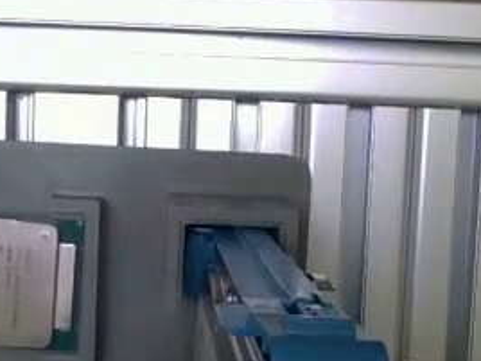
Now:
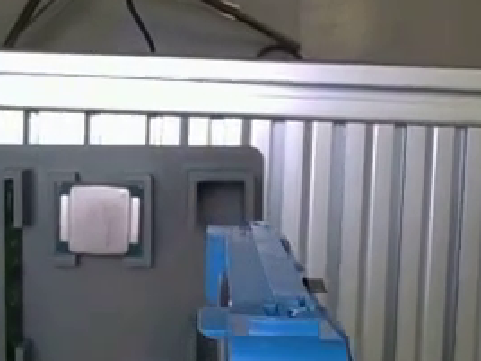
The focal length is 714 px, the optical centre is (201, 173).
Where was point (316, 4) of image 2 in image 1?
out of view
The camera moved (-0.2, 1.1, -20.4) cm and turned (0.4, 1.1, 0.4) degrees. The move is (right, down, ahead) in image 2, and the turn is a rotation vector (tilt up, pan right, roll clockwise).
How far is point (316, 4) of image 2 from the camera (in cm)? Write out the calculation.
In image 1: out of view, so can't triangulate
Estimated depth ≈ 125.9 cm
